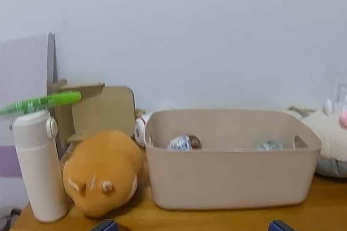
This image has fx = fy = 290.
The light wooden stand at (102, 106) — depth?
69.6 centimetres.
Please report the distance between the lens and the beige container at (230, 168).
42.5 centimetres.
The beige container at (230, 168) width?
26.9 centimetres.
